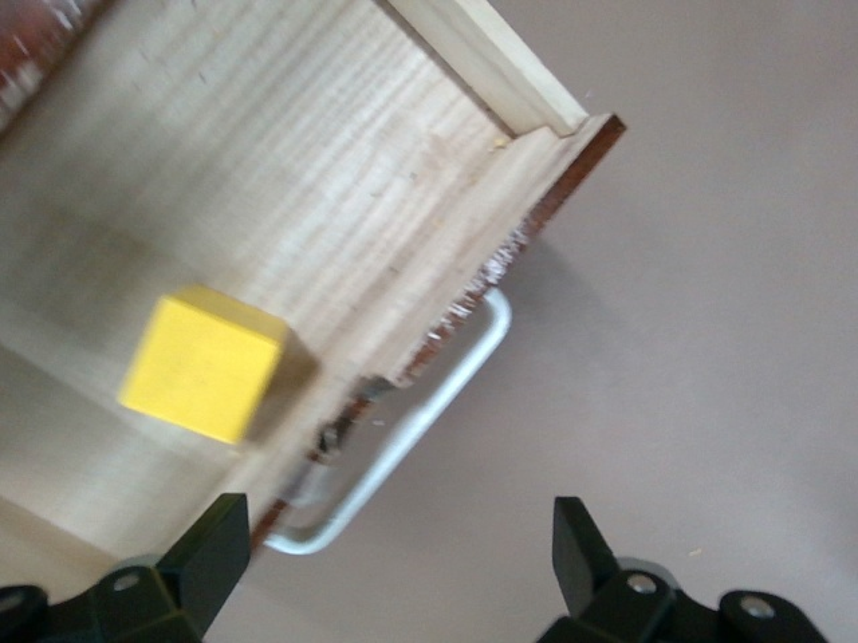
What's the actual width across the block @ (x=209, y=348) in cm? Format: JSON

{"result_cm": 5.1}

